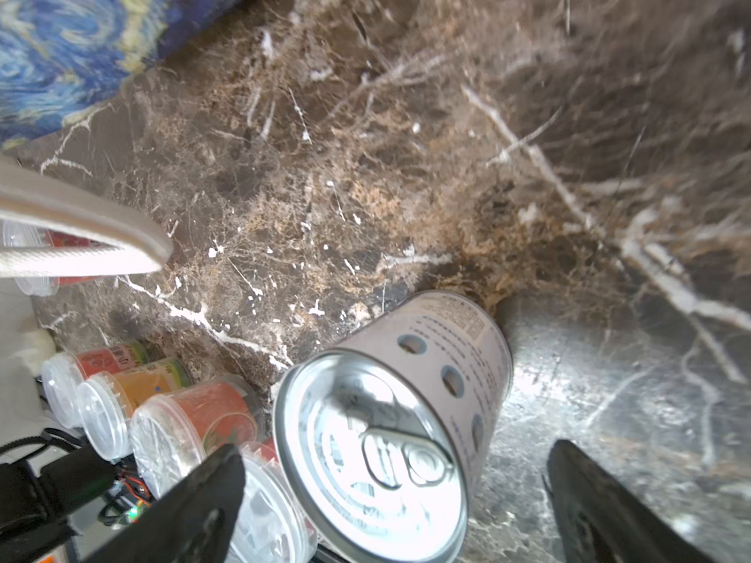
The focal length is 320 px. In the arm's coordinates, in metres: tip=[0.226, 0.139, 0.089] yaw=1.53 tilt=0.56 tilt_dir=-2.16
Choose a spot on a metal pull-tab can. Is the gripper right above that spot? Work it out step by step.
Metal pull-tab can: at (385, 419)
Spot straight below the gripper: (398, 456)
Error right in the picture ≈ -0.005 m
Error up in the picture ≈ 0.011 m
Picture right, in the arm's axes = (cos(yaw), sin(yaw)) = (cos(1.53), sin(1.53)) = (0.041, 0.999)
Picture up, in the arm's axes = (-sin(yaw), cos(yaw)) = (-0.999, 0.041)
Move = error right · picture right + error up · picture up = -0.005 · (0.041, 0.999) + 0.011 · (-0.999, 0.041) = (-0.011, -0.005) m
Goal = tip + move = (0.226, 0.139) + (-0.011, -0.005) = (0.215, 0.134) m
Distance to move = √((-0.011)² + (-0.005)²) = 0.012 m
Lined up (within 0.02 m)? 0.012 < 0.02, so yes
